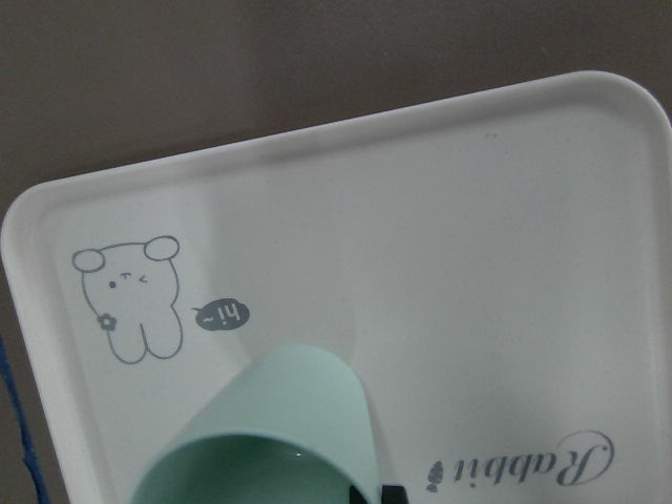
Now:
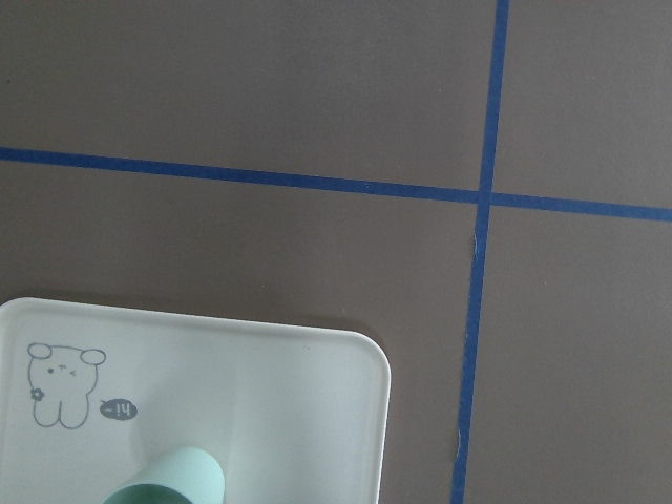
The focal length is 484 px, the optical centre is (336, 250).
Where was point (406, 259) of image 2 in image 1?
out of view
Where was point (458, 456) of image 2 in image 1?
out of view
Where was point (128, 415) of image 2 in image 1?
[238, 319]
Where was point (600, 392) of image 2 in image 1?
out of view
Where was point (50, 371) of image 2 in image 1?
[113, 285]
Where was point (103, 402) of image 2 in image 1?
[197, 310]
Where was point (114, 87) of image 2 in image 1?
out of view
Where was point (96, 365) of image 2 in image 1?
[169, 260]
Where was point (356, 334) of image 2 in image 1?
[583, 77]
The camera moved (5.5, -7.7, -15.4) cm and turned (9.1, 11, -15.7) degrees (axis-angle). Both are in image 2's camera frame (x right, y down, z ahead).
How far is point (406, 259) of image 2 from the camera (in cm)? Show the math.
Same point in image 1: out of view, so can't triangulate
Estimated depth ≈ 38.0 cm
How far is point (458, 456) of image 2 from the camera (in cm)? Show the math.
Same point in image 1: out of view, so can't triangulate
Estimated depth ≈ 37.8 cm
